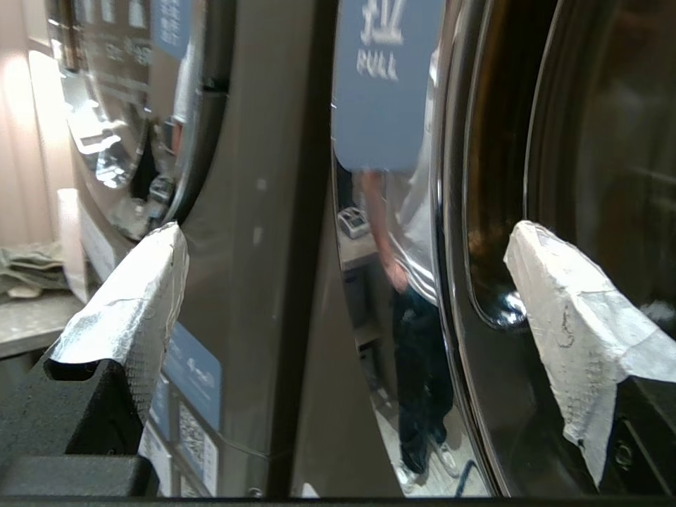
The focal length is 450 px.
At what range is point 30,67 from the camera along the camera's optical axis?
45.35 inches

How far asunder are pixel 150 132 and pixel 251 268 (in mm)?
202

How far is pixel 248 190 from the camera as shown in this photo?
36.0 centimetres

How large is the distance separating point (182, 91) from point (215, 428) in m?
0.333

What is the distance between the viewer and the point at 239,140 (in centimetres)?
35.4

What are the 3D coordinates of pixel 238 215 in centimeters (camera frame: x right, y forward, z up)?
(-8.2, 36.9, 3.1)

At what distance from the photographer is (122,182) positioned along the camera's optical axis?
1.770 feet

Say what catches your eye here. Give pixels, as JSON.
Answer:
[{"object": "blue PULL tag", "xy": [387, 78]}]

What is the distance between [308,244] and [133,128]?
0.961 feet

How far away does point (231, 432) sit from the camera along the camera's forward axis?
1.470 ft

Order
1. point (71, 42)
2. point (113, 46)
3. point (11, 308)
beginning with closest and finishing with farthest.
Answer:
1. point (113, 46)
2. point (71, 42)
3. point (11, 308)

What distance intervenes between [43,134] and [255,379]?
3.940 feet

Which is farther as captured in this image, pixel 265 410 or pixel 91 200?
pixel 91 200

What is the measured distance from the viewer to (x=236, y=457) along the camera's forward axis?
459 millimetres

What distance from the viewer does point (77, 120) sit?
617 millimetres

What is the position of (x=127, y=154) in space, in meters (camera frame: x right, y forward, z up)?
(-0.259, 0.547, 0.122)

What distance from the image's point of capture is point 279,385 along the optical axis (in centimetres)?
40.8

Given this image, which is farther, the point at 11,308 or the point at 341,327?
the point at 11,308
